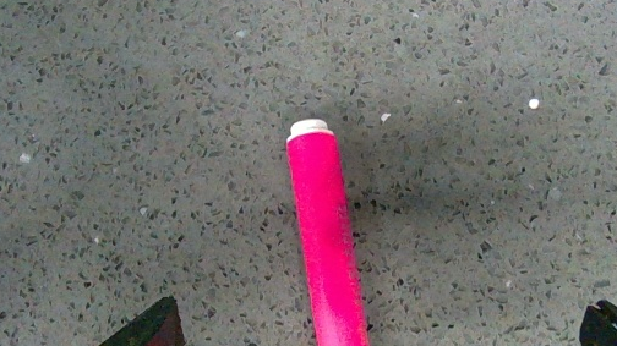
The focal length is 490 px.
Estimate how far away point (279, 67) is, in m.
0.16
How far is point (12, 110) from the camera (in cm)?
16.9
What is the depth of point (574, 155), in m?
0.15
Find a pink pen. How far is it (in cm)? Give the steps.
Location: (314, 155)
Opposite edges: (313, 311), (361, 304)
Apparent size = sqrt((361 - 313)**2 + (311 - 304)**2) = 49 px
Real size ~ 1.4 cm
Depth = focal length * real size / apparent size = 490 * 1.4 / 49 = 14.0 cm
